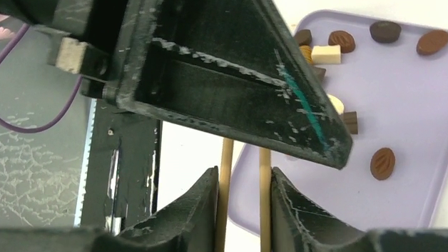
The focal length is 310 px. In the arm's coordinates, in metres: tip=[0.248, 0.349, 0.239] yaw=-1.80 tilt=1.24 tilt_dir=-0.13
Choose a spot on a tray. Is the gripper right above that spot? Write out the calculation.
Tray: pixel (406, 90)
Where the gripper would land: (296, 215)
Error right in the picture ≈ 0.136 m
Error up in the picture ≈ 0.140 m
Picture right, in the arm's axes = (cos(yaw), sin(yaw)) = (cos(-1.80), sin(-1.80)) = (-0.227, -0.974)
Picture up, in the arm's axes = (-sin(yaw), cos(yaw)) = (0.974, -0.227)
Move = error right · picture right + error up · picture up = 0.136 · (-0.227, -0.974) + 0.140 · (0.974, -0.227) = (0.105, -0.164) m
Target = tip + move = (0.248, 0.349) + (0.105, -0.164) = (0.353, 0.185) m
Length of the move = √(0.105² + (-0.164)²) = 0.195 m
Lined up (within 0.02 m)? 0.195 ≥ 0.02, so no
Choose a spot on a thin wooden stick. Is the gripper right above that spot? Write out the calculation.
Thin wooden stick: pixel (265, 178)
Where the gripper would land: (296, 215)
Error right in the picture ≈ 0.015 m (measured parallel to the ground, though from here the point appears left of the landing spot)
Error up in the picture ≈ -0.007 m (measured parallel to the ground, though from here the point appears above the landing spot)
Picture right, in the arm's axes = (cos(yaw), sin(yaw)) = (cos(-1.80), sin(-1.80)) = (-0.227, -0.974)
Picture up, in the arm's axes = (-sin(yaw), cos(yaw)) = (0.974, -0.227)
Move = error right · picture right + error up · picture up = 0.015 · (-0.227, -0.974) + (-0.007) · (0.974, -0.227) = (-0.010, -0.013) m
Target = tip + move = (0.248, 0.349) + (-0.010, -0.013) = (0.238, 0.336) m
Length of the move = √((-0.010)² + (-0.013)²) = 0.016 m
Lined up (within 0.02 m)? 0.016 < 0.02, so yes
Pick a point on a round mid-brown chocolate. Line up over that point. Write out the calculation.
Round mid-brown chocolate: pixel (433, 41)
Where the gripper would land: (296, 215)
Error right in the picture ≈ 0.171 m
Error up in the picture ≈ 0.191 m
Picture right, in the arm's axes = (cos(yaw), sin(yaw)) = (cos(-1.80), sin(-1.80)) = (-0.227, -0.974)
Picture up, in the arm's axes = (-sin(yaw), cos(yaw)) = (0.974, -0.227)
Move = error right · picture right + error up · picture up = 0.171 · (-0.227, -0.974) + 0.191 · (0.974, -0.227) = (0.147, -0.210) m
Target = tip + move = (0.248, 0.349) + (0.147, -0.210) = (0.395, 0.139) m
Length of the move = √(0.147² + (-0.210)²) = 0.256 m
Lined up to begin with (within 0.02 m)? 0.256 ≥ 0.02, so no
